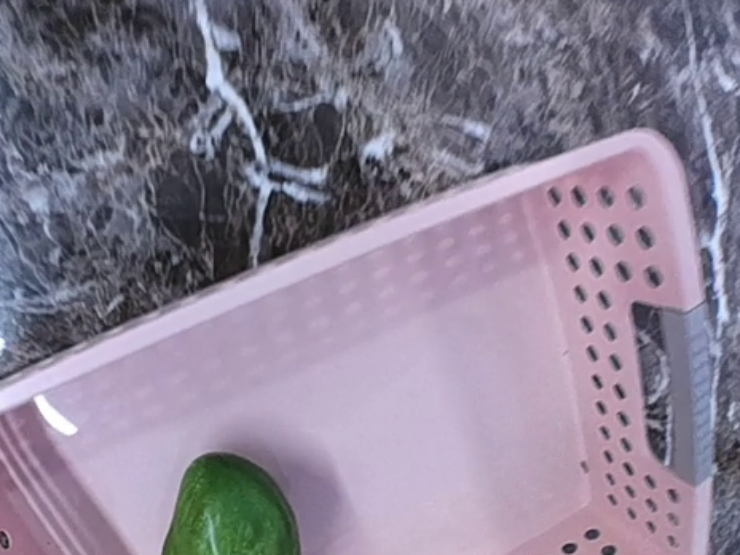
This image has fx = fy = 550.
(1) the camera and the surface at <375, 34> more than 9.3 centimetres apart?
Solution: Yes
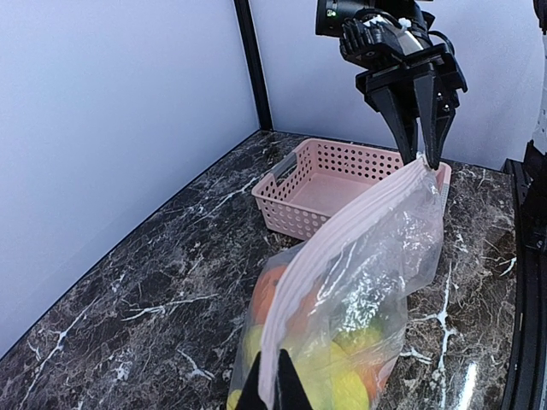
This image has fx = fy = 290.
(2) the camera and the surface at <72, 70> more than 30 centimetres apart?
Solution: Yes
